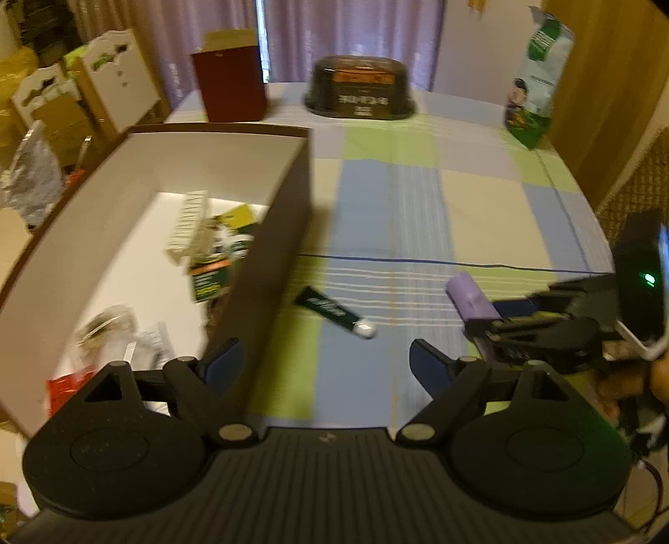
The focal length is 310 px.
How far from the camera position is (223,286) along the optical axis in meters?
0.310

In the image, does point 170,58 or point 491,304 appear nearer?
point 491,304

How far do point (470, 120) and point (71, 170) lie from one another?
1283 mm

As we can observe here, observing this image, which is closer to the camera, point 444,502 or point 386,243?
point 444,502

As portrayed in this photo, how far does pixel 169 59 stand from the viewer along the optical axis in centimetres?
118.4

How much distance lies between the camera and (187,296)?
0.997 feet

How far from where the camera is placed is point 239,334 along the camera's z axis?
0.664ft

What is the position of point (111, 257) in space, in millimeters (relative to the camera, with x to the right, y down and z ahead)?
(-277, -11, 330)

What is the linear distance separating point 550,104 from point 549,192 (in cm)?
16.2

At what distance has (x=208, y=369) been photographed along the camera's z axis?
10.4cm

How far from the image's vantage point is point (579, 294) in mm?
201

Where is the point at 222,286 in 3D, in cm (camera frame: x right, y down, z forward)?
(-10.8, 2.1, 30.9)

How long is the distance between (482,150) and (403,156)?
0.155m

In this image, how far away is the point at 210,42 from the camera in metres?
0.401

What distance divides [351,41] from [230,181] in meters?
1.276

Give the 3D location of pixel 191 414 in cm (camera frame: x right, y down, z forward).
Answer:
(-3.3, 3.6, 6.4)

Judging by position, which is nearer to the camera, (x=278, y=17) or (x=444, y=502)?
(x=444, y=502)

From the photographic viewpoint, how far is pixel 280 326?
0.289 m

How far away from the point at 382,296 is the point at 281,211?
0.441ft

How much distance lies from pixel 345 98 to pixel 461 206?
0.890ft

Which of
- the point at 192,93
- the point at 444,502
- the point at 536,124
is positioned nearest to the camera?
the point at 444,502

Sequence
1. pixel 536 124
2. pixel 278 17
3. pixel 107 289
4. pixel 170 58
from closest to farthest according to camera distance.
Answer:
pixel 107 289 → pixel 536 124 → pixel 278 17 → pixel 170 58

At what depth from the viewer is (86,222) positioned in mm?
278
